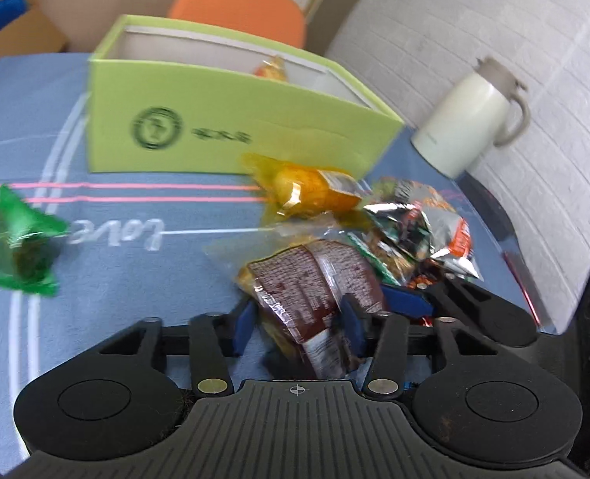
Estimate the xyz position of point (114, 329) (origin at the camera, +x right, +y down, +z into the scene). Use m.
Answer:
(-0.096, 0.048, 0.127)

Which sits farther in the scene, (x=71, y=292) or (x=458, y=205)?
(x=458, y=205)

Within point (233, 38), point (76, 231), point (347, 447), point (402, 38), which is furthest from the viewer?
point (402, 38)

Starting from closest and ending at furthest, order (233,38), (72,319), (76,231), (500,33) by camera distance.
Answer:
(72,319), (76,231), (233,38), (500,33)

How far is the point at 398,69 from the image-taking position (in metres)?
0.703

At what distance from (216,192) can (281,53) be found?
0.711 feet

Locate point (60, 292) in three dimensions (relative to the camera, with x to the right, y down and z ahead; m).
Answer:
(-0.132, 0.030, 0.120)

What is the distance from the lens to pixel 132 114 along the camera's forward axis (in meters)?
0.157

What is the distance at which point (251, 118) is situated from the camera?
202mm

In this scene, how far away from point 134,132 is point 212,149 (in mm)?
64

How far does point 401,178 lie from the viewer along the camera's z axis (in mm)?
395

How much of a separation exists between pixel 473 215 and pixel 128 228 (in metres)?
0.524

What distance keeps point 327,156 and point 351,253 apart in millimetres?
141

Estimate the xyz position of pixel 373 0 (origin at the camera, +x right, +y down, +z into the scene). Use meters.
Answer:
(0.274, -0.855, 0.741)

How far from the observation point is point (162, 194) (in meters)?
0.196

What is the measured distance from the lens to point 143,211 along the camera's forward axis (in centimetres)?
17.9

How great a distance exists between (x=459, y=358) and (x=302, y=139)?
214mm

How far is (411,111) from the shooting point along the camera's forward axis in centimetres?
68.3

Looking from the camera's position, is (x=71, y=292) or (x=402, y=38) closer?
(x=71, y=292)

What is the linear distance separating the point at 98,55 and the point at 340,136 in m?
0.213

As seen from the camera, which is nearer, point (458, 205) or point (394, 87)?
point (458, 205)

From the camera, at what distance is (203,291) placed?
0.166 meters

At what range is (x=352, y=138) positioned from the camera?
0.852 feet
